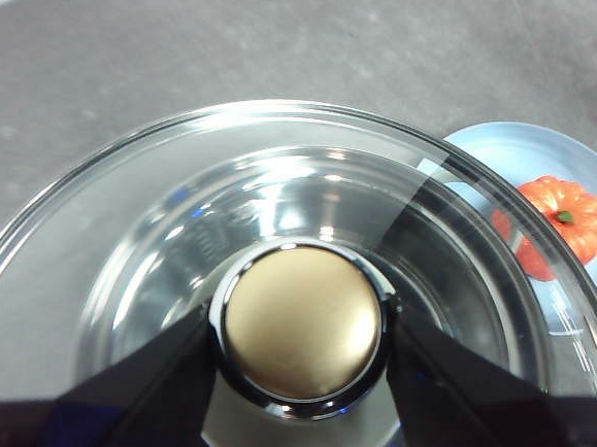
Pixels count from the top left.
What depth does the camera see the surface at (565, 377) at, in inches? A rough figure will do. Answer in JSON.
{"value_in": 6}
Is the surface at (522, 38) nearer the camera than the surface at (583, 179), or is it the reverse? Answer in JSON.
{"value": "surface at (583, 179)"}
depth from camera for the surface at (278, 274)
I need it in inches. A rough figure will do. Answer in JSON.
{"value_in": 4}
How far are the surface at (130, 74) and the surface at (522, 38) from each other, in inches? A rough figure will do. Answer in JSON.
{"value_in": 17}
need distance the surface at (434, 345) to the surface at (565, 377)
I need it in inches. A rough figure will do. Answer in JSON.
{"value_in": 3}
